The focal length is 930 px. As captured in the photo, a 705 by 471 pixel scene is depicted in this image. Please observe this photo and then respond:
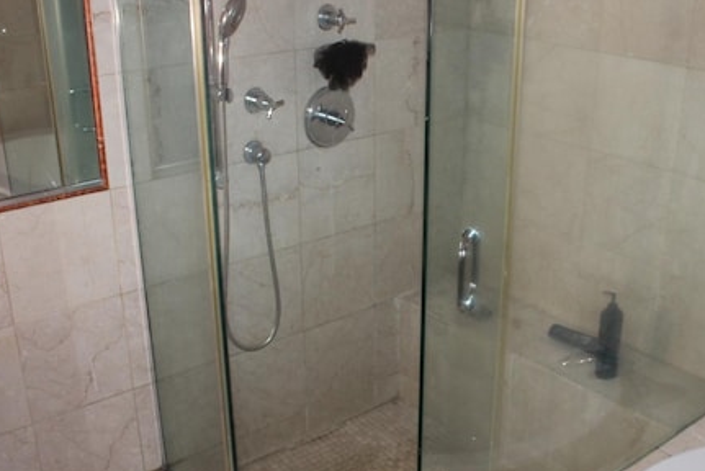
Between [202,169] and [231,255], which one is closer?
[202,169]

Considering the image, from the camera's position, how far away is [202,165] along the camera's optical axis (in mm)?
1769

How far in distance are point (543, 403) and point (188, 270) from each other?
0.83m

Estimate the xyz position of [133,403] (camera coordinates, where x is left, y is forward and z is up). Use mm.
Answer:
(553, 2358, -424)

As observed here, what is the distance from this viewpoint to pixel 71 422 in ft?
7.42

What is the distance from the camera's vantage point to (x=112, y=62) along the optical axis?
2070mm

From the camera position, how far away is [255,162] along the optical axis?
2.28 metres

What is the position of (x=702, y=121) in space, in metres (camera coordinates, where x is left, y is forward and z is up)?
(-0.80, 2.09, 0.26)

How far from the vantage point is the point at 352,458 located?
2.52 metres

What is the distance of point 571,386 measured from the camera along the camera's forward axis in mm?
2058

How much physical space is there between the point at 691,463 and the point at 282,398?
1033mm

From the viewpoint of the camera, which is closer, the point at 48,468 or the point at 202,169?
the point at 202,169

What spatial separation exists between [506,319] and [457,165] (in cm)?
39

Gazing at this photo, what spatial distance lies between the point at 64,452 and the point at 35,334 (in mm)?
330

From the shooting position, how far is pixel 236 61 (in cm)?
221

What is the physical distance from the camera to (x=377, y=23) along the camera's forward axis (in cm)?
248

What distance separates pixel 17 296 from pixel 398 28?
1.19m

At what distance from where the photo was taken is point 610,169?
2.06 metres

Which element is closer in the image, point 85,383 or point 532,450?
point 532,450

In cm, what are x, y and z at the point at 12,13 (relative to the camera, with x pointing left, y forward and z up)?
(71, 198, 46)

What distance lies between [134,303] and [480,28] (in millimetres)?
1134
